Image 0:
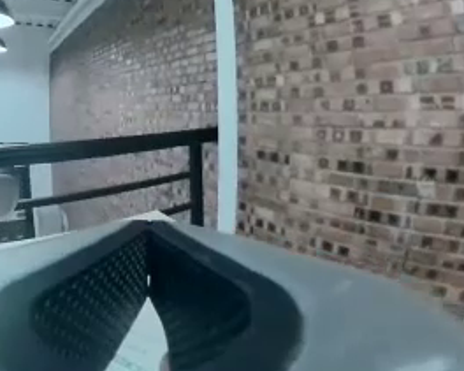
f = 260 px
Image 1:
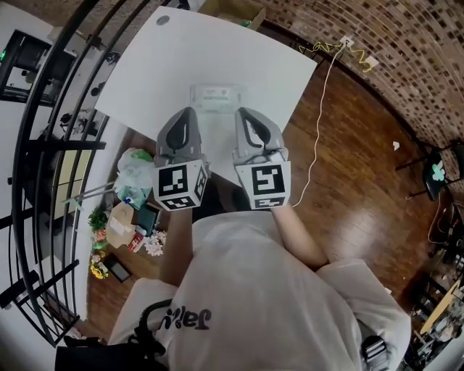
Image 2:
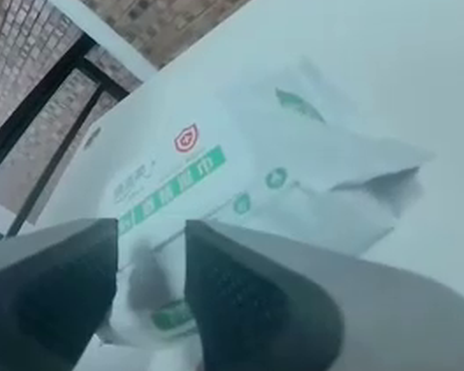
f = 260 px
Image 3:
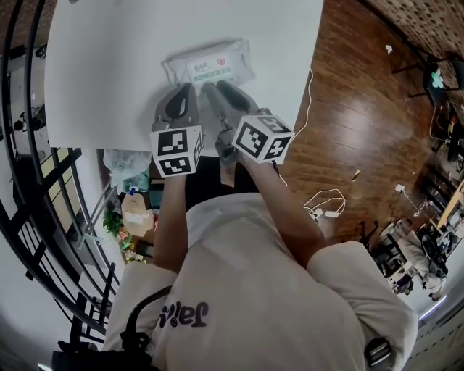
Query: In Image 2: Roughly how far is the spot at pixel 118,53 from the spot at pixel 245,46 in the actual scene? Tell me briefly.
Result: The distance is about 0.91 m.
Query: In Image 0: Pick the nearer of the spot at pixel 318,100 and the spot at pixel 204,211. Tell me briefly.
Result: The spot at pixel 318,100 is closer to the camera.
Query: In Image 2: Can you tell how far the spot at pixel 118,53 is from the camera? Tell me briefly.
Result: The spot at pixel 118,53 sits about 0.99 m away.
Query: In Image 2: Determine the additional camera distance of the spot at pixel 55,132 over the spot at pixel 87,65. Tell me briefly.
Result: 0.83 m behind.
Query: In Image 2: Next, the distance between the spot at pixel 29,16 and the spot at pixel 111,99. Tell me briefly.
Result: Around 0.71 m.
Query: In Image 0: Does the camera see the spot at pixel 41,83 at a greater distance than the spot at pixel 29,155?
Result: yes
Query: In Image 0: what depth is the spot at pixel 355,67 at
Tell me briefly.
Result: 0.99 m from the camera.
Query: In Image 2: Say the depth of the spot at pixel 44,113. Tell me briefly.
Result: 1.65 m from the camera.
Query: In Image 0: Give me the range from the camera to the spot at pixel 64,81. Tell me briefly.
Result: 3.72 m from the camera.
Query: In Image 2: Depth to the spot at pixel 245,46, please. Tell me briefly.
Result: Estimated at 0.33 m.
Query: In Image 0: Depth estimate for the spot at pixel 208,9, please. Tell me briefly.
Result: 1.38 m.
